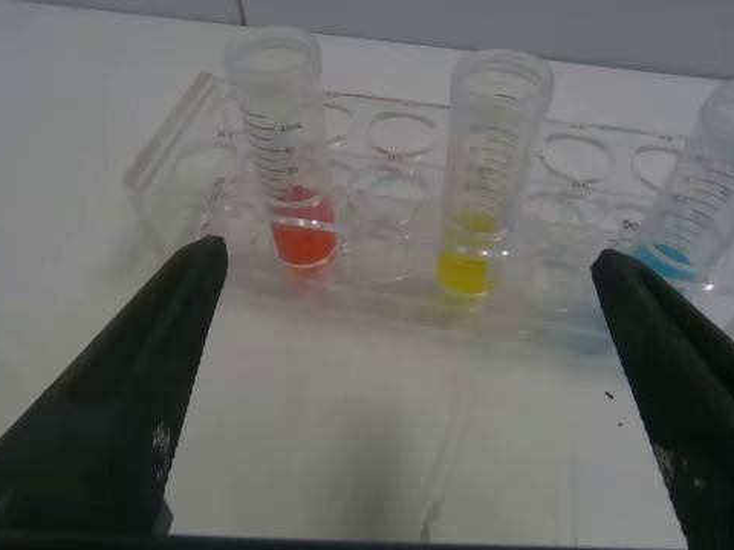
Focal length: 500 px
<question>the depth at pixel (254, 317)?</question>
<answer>approximately 24.2 cm</answer>
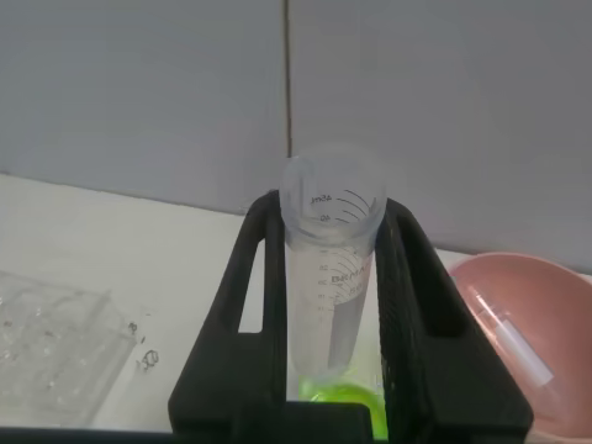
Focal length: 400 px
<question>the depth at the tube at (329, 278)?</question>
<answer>approximately 12.0 cm</answer>
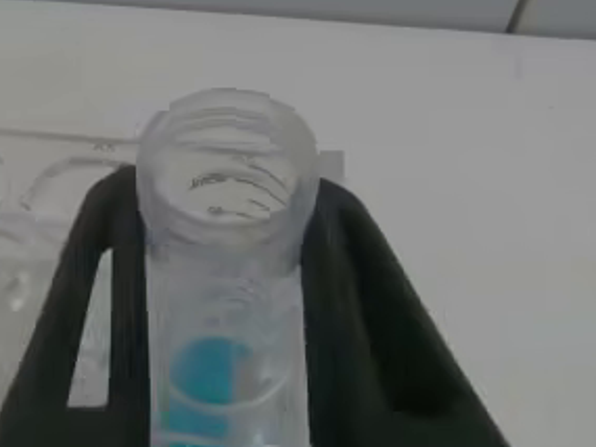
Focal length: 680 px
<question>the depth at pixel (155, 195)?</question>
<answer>approximately 10.9 cm</answer>
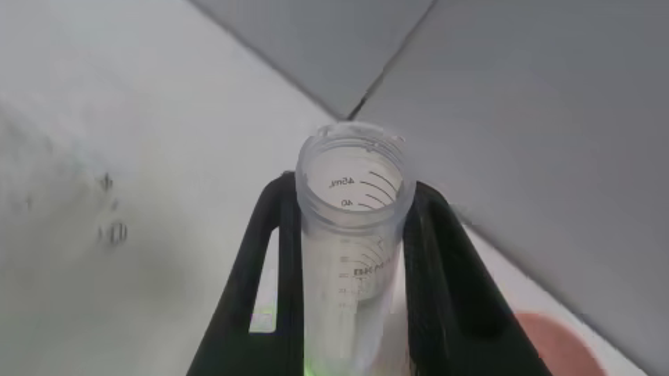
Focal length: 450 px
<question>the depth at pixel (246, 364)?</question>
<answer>approximately 7.2 cm</answer>
